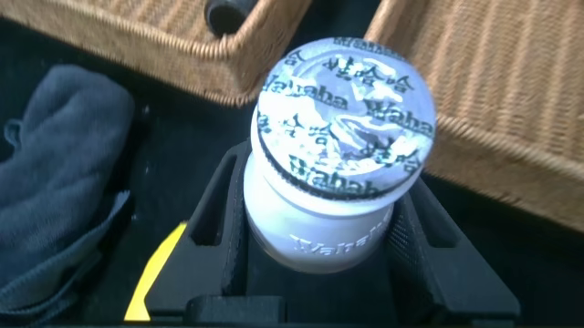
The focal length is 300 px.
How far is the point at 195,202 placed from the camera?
215 millimetres

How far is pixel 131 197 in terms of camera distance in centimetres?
21.9

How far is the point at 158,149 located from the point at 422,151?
0.212 metres

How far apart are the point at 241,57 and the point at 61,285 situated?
18.6 cm

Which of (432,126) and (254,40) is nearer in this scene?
(432,126)

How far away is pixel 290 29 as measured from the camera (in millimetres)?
247

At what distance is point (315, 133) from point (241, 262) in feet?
0.149

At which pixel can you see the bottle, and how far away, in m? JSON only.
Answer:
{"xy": [342, 155], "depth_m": 0.059}

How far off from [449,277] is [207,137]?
0.196 m

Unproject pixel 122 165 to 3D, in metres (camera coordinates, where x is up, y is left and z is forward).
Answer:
(0.001, 0.129, 0.227)

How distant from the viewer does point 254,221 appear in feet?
0.296

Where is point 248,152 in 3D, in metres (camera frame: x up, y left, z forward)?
(0.005, 0.015, 0.104)

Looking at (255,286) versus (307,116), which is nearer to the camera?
(307,116)

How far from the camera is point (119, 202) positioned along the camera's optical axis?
8.36 inches

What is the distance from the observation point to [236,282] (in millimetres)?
77

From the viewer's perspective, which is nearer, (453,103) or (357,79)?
(357,79)

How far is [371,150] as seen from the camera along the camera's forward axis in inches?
2.36

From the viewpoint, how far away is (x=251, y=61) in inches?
8.23
